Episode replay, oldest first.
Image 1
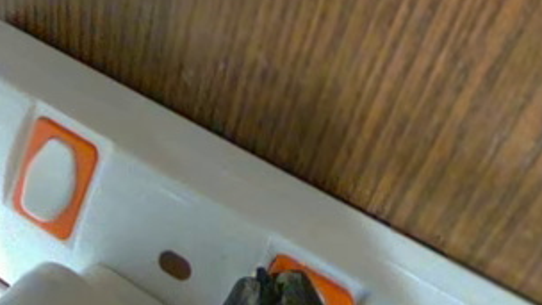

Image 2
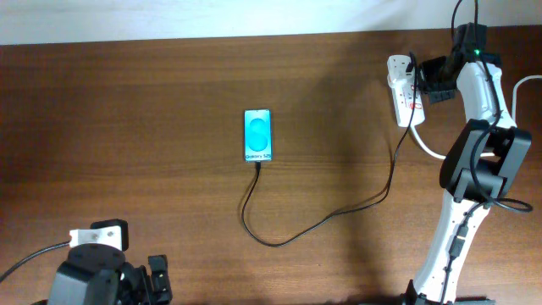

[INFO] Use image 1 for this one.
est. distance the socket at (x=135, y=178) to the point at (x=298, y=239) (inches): 1.3
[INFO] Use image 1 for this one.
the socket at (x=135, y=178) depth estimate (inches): 4.3
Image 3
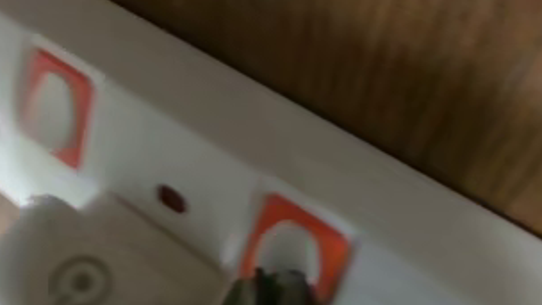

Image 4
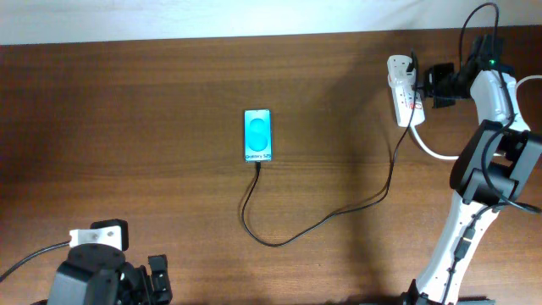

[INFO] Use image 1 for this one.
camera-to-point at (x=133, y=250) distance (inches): 4.4
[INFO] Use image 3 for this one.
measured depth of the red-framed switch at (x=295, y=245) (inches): 3.8
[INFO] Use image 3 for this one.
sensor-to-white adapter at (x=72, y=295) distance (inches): 3.7
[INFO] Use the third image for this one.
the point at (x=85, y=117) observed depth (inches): 4.3
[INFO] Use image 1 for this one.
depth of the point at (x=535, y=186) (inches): 3.8
